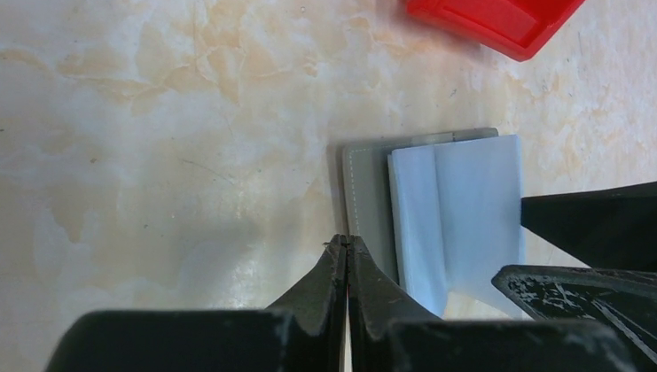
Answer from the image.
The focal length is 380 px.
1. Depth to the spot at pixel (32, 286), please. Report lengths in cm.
12.6 cm.
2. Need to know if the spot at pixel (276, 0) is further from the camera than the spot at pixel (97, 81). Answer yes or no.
Yes.
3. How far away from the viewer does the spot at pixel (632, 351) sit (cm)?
12.9 cm.
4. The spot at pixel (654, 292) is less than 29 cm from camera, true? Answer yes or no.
Yes.
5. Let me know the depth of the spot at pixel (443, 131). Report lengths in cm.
25.0 cm.
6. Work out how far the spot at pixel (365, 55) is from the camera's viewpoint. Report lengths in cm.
21.0 cm.
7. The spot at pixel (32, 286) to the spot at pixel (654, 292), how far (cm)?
20.3 cm.
